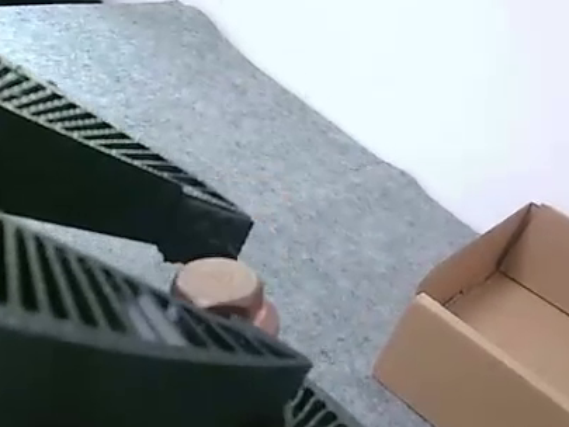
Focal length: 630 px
Which has more distance from the camera: the surface at (462, 398) or the surface at (439, 56)? Answer: surface at (439, 56)
100 centimeters: is the surface at (204, 9) farther than that from the camera? Yes or no? Answer: No.
What depth does the camera see the surface at (233, 372) at, in cm? Digits only. Answer: 9.0
